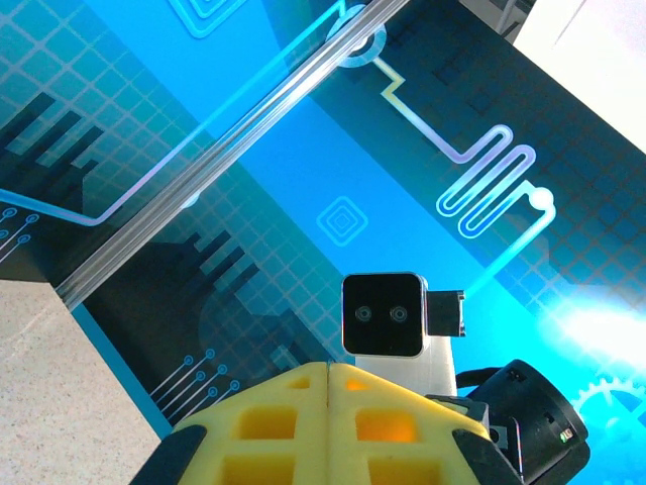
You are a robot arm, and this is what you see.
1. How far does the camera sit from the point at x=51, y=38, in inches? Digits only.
16.4
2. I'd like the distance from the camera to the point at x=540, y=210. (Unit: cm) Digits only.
67.9
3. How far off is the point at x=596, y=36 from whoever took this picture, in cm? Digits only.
196.7
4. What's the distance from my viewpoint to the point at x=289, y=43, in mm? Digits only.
688
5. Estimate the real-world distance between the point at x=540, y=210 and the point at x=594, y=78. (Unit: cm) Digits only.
198.9
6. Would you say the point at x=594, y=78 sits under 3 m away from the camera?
yes
